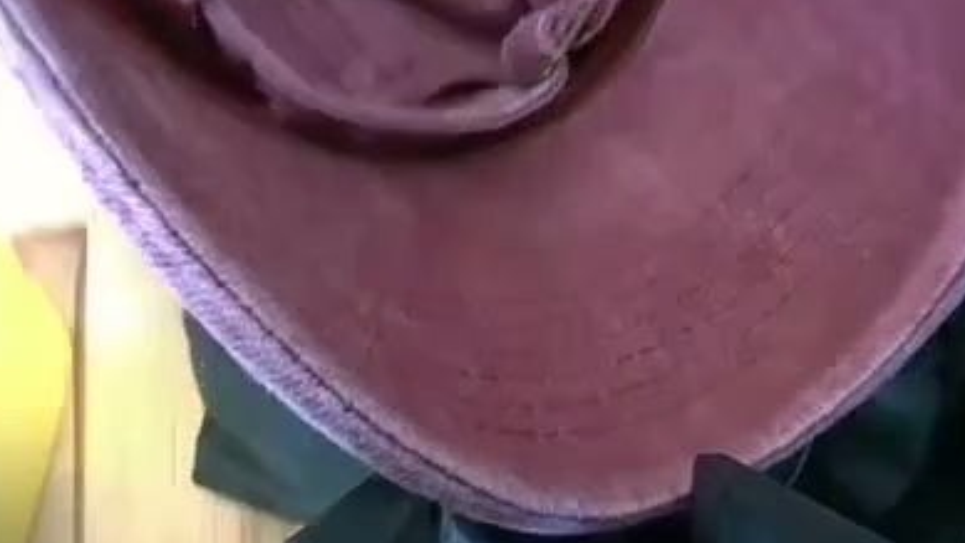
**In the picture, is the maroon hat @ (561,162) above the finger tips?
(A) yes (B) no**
A

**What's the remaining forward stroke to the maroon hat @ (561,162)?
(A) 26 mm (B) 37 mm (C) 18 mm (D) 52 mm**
D

